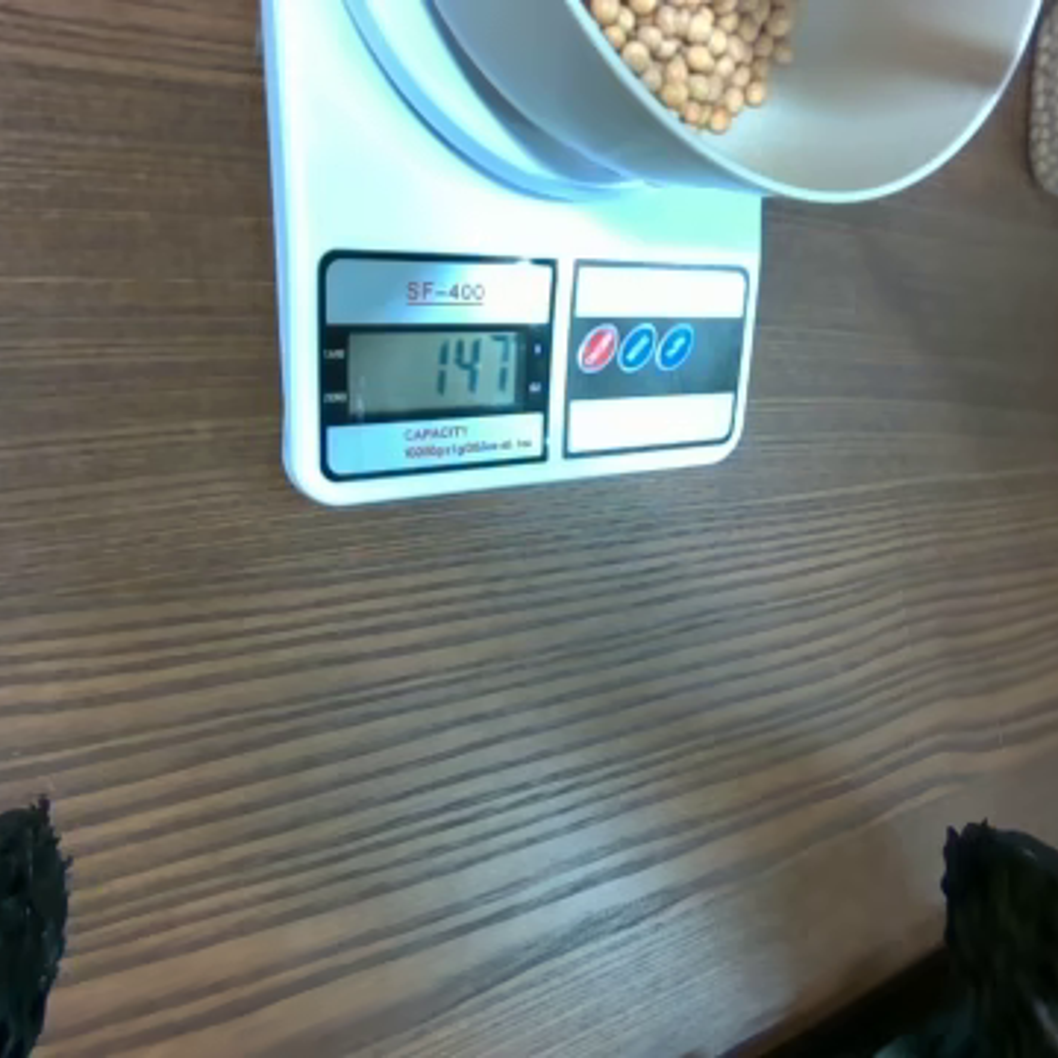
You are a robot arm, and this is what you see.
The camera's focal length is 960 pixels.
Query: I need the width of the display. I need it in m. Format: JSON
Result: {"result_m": 0.019}
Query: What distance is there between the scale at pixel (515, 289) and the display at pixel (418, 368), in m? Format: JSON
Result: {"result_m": 0.035}
